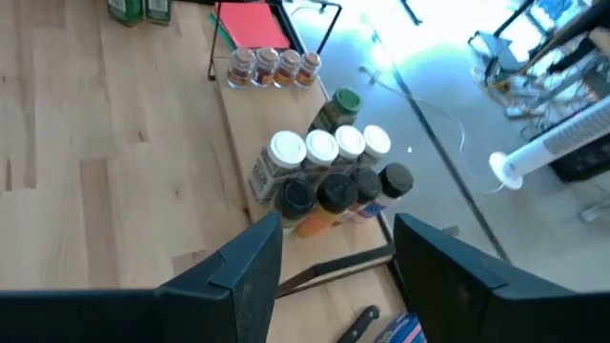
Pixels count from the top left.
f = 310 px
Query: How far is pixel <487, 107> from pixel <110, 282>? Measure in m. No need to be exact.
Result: About 2.95 m
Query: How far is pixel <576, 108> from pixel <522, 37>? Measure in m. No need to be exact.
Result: About 1.06 m
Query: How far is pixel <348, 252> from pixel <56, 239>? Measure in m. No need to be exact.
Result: About 0.37 m
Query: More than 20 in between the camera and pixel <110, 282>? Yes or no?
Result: No
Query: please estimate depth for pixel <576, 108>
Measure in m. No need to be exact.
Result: About 2.75 m
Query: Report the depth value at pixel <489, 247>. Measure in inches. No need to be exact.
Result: About 70 in
